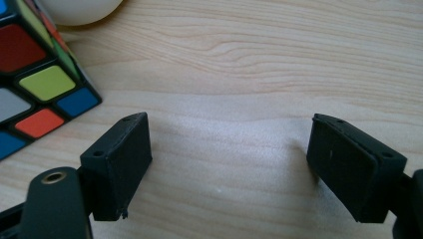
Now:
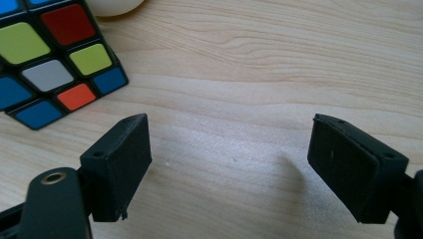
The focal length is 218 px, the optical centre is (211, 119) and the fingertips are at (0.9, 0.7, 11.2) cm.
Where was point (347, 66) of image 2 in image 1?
[347, 70]
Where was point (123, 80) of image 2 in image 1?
[94, 99]
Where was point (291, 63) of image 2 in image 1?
[284, 70]
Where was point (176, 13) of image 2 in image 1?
[155, 17]
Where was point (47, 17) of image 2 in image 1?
out of view
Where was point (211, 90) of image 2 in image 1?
[194, 106]
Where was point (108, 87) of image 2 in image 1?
[77, 108]
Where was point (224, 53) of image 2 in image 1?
[209, 61]
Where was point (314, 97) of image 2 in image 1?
[311, 109]
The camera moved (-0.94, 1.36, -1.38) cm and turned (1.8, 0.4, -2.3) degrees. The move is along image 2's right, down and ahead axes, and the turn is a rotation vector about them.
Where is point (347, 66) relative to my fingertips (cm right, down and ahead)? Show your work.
Match in image 1: (347, 70)
Lens distortion: small
With the camera's turn undone = (347, 70) rotated by (-1.8, -0.4, 2.3) degrees = (346, 83)
Disparity in y = 83 − 66 = 17 px
Pixels from centre = 83 − 119 = -36 px
Depth = (focal length × move down − pixels from centre × move ahead) ÷ disparity = (218 × 1.36 − (-36) × (-1.38)) ÷ 17 = (296.48 − 49.68) ÷ 17 = 246.8 ÷ 17 = 14.5 cm
Right of the camera ≈ 9.2 cm
Down from the camera ≈ -3.6 cm
Offset = (right, down, depth) − fingertips = (9.2, -3.6, 14.5) − (0.9, 0.7, 11.2) = (8.3, -4.3, 3.3) cm
Between the fingers? no
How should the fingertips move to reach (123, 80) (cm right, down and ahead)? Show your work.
Match in image 1: (94, 99)
Lens distortion: small
With the camera's turn undone = (94, 99) rotated by (-1.8, -0.4, 2.3) degrees = (93, 101)
Disparity in x = 93 − 123 = -30 px
Pixels from centre = 93 − 211 = -118 px
Depth = (focal length × move right − pixels from centre × move ahead) ÷ disparity = (218 × (-0.94) − (-118) × (-1.38)) ÷ (-30) = (-204.92 − 162.84) ÷ (-30) = -367.76 ÷ (-30) = 12.3 cm
Right of the camera = (x − centre x) × depth ÷ focal length = (123 − 211) × 12.3 ÷ 218 = -5.0 cm
Down from the camera = (y − centre y) × depth ÷ focal length = (80 − 119) × 12.3 ÷ 218 = -2.2 cm
Offset = (right, down, depth) − fingertips = (-5.0, -2.2, 12.3) − (0.9, 0.7, 11.2) = (-5.9, -2.9, 1.1) cm
Between the fingers? no
